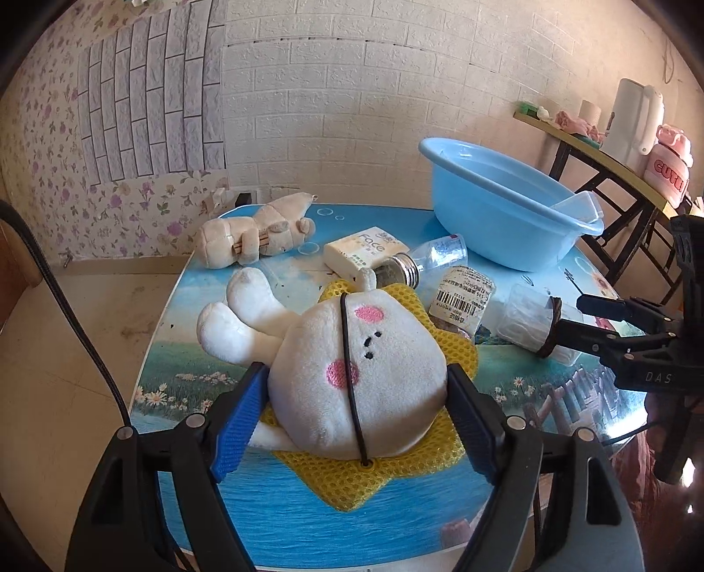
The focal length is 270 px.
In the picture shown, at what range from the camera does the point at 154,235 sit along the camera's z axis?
84.0 cm

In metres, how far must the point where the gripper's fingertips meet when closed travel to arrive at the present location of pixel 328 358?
0.036

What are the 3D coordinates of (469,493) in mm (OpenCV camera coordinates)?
(65, 111, 110)

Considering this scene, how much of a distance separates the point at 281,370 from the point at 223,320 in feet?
0.109

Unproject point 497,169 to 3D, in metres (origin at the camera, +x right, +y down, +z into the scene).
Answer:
(0.231, -0.200, 0.355)

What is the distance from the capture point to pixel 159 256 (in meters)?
0.914

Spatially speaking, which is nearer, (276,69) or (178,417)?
(178,417)

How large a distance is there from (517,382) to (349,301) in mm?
146

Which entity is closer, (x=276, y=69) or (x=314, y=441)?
(x=314, y=441)

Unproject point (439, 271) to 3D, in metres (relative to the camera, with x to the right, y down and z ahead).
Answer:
(0.071, -0.019, 0.213)

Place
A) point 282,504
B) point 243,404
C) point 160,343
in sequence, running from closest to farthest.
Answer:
point 243,404, point 282,504, point 160,343

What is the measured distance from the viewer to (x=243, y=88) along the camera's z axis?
21.19 inches

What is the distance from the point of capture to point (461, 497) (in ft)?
0.355

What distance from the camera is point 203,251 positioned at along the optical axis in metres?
0.193

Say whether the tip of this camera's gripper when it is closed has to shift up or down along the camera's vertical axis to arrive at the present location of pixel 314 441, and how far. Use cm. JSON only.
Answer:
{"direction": "down", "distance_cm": 1.9}

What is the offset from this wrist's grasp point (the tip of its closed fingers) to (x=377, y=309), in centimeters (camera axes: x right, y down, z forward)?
(1.0, -2.8, -1.8)

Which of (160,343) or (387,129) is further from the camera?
(387,129)

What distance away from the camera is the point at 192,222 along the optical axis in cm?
83.0

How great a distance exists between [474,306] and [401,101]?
69.7cm

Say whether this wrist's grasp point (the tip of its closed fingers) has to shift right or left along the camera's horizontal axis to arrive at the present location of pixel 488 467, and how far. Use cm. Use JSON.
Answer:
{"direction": "right", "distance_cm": 3.9}

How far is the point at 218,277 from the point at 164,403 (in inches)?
4.79

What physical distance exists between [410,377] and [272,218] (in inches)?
7.01

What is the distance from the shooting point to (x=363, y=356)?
99mm

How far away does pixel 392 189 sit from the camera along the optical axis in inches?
31.95

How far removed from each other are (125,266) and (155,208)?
39.8 centimetres

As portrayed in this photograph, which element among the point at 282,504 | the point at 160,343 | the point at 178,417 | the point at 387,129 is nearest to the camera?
the point at 282,504

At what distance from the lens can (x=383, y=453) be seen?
9.0cm
